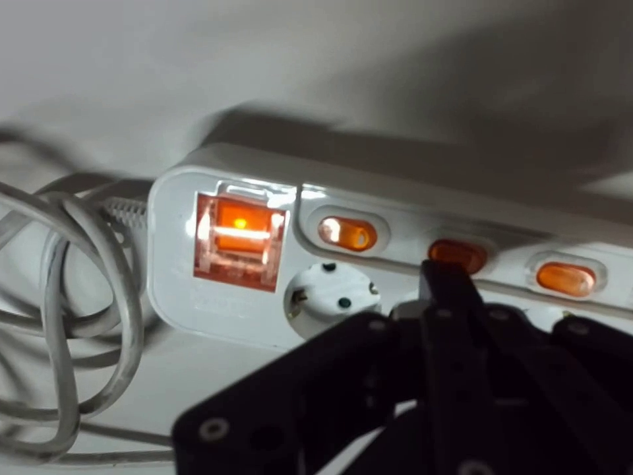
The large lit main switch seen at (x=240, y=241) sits 183 millimeters from the camera.
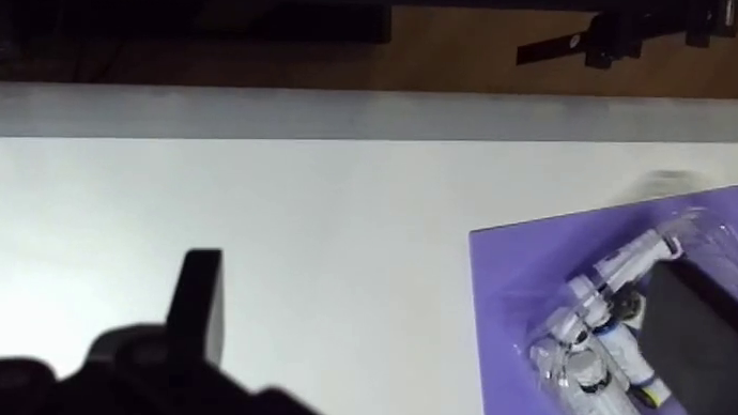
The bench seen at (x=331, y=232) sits 544 millimeters from the camera.
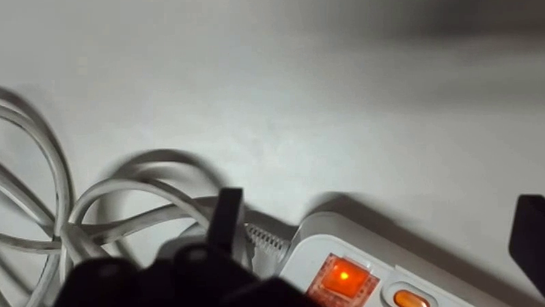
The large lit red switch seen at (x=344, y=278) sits 285 millimeters from the camera.
